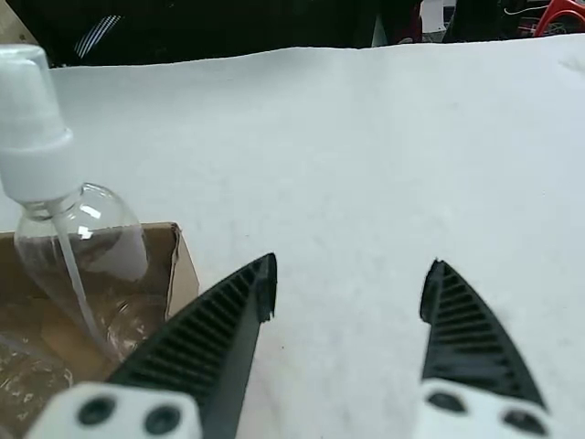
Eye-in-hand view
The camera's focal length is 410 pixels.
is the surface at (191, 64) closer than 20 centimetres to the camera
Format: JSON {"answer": false}
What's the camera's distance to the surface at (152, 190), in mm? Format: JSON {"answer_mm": 301}
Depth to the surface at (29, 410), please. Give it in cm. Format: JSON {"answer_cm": 19.3}
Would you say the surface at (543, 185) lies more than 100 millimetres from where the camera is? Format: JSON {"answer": true}
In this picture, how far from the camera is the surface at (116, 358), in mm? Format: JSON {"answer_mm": 206}
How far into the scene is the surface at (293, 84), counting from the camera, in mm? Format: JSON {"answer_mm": 403}
